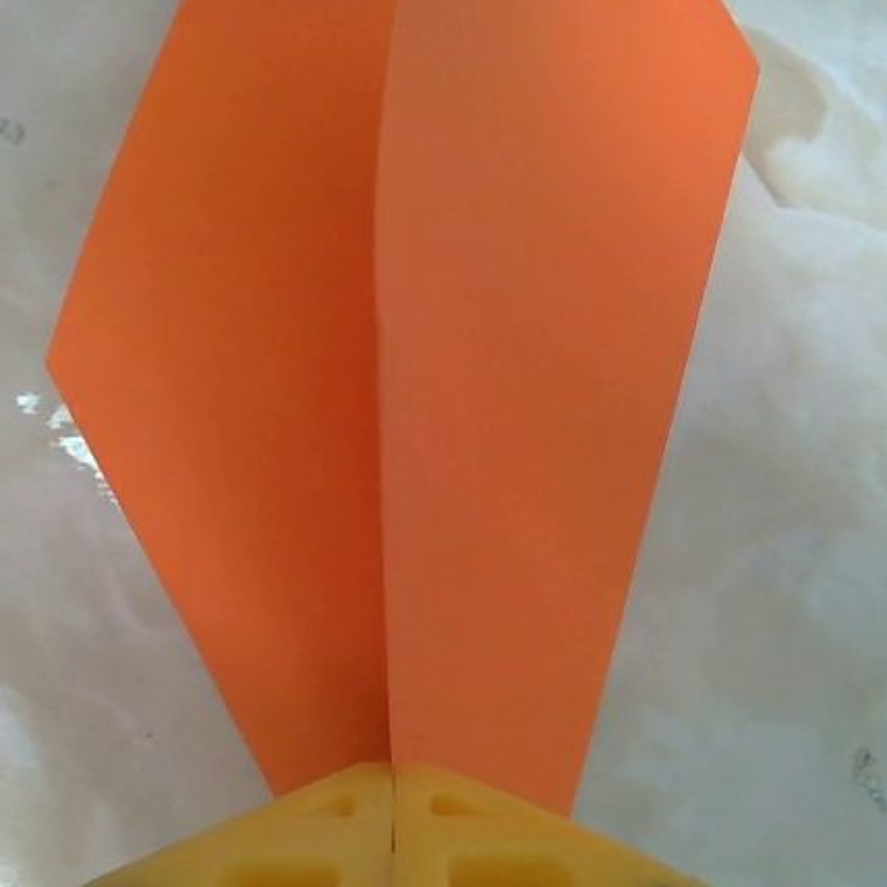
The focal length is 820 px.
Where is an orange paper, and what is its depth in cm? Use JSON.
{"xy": [496, 168], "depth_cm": 13.4}
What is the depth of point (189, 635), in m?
0.121
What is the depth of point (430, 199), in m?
0.131
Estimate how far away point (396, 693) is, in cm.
12.3
